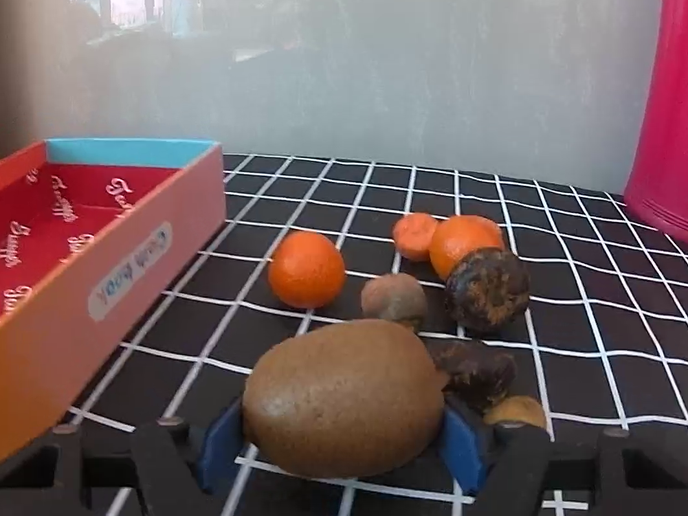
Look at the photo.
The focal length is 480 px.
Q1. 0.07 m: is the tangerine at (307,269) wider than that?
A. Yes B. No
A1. B.

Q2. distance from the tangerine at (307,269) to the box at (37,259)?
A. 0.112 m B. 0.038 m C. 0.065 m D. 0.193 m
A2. D.

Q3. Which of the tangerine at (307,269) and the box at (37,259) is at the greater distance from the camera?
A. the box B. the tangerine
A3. A.

